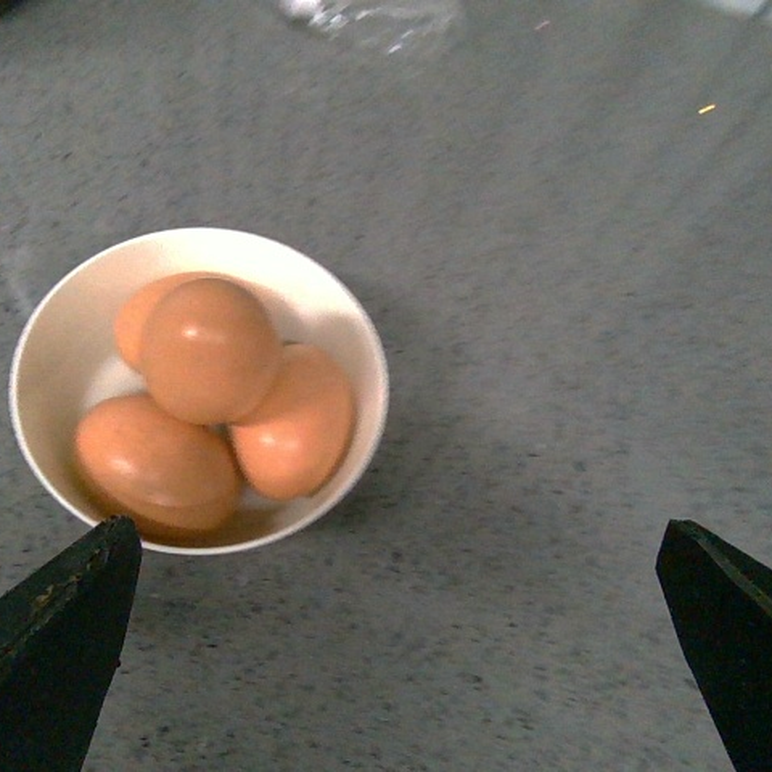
Query: Pushed sideways the long way to the frame's border, which border does the bowl at (x=66, y=365) hit, left or right?
Result: right
Query: If this image were split down the middle into two tiles, which tile would lack the part of the bowl at (x=66, y=365), left or right?
Result: right
